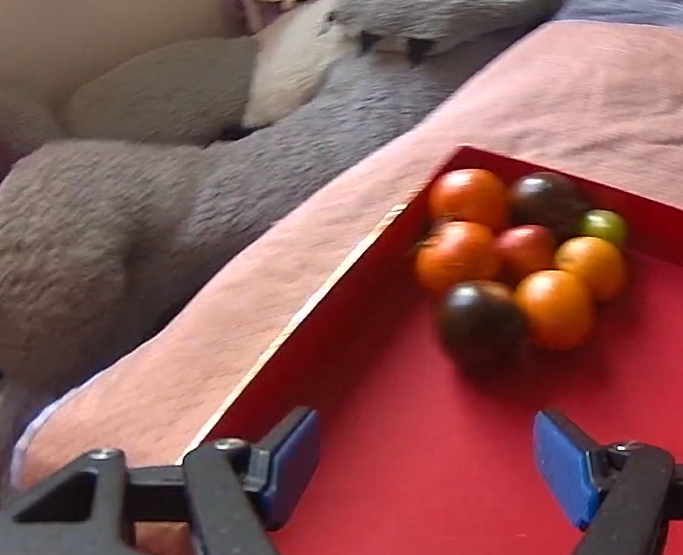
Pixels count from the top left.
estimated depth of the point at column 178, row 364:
27.0 centimetres
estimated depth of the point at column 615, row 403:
22.0 centimetres
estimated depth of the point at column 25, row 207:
54.8 centimetres
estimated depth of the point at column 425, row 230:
29.6 centimetres
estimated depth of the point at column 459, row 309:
22.3 centimetres
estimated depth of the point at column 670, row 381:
22.3 centimetres
